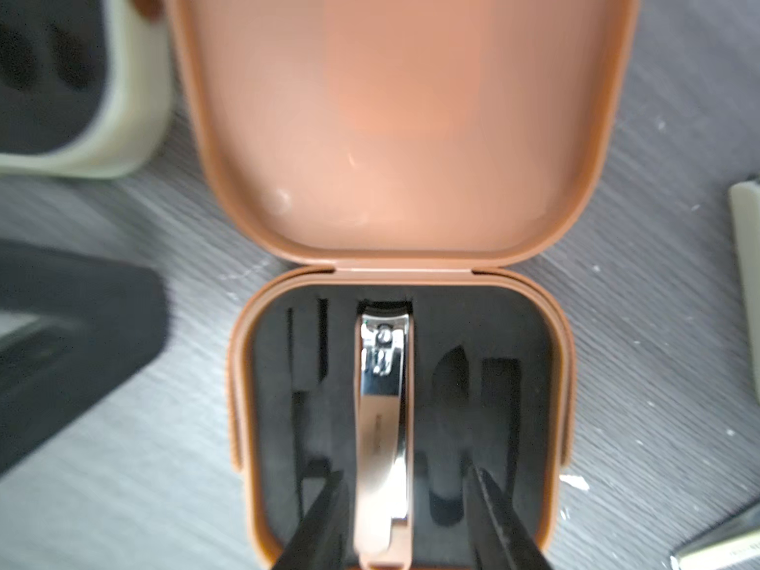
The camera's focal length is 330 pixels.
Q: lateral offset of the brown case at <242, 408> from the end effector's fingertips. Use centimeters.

It's 5.5 cm left.

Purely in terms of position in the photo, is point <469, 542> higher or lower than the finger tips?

Point <469, 542> is lower in the photo.

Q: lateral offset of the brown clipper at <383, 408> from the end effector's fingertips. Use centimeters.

It's 1.2 cm left.

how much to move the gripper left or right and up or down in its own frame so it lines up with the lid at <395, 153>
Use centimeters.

It's 0.8 cm left and 8.0 cm up.

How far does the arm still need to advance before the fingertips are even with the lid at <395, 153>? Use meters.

Approx. 0.030 m.

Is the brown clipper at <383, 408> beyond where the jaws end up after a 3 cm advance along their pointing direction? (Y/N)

N.

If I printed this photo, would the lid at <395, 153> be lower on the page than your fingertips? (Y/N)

N.

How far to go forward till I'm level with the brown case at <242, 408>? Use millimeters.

Close to 13 mm.

